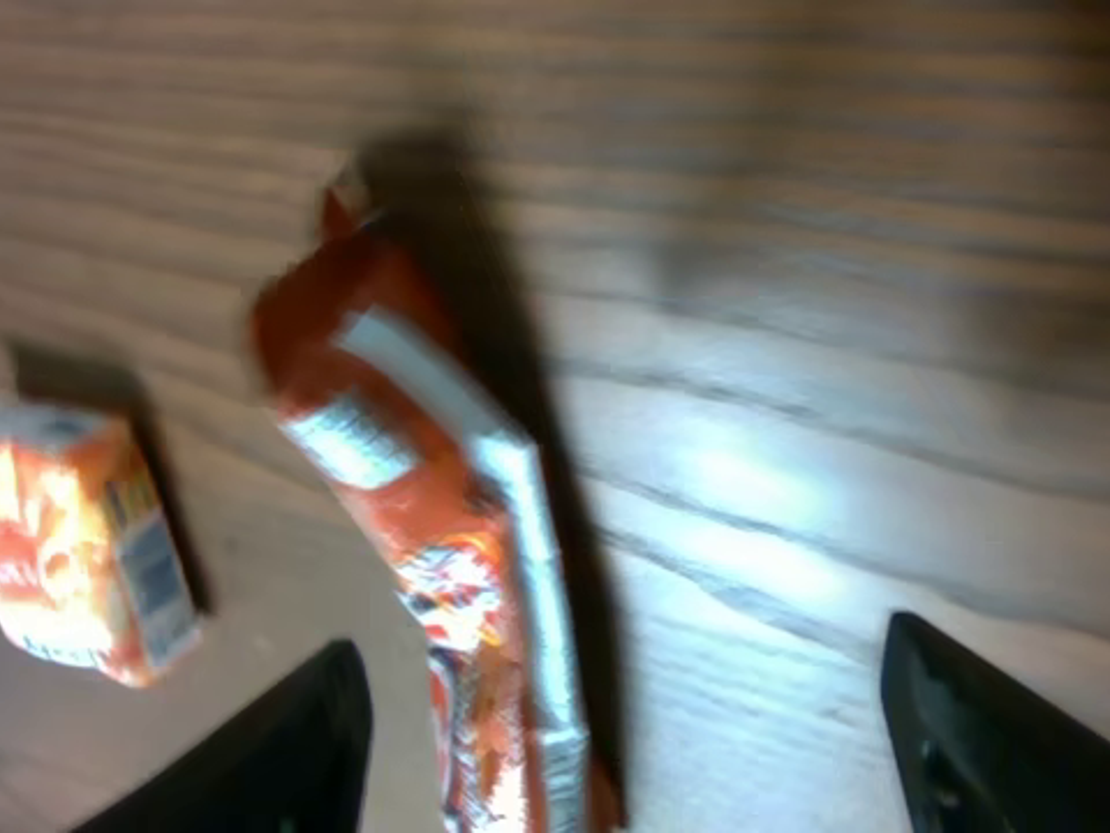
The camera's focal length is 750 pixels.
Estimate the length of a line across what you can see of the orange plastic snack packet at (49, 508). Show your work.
Real size ≈ 7.6 cm
Endpoints: (12, 404), (111, 676)
Size in the image = sqrt((111 - 12)^2 + (676 - 404)^2) = 289 px
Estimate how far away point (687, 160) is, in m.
0.113
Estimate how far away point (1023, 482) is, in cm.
11.6
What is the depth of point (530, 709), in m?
0.147
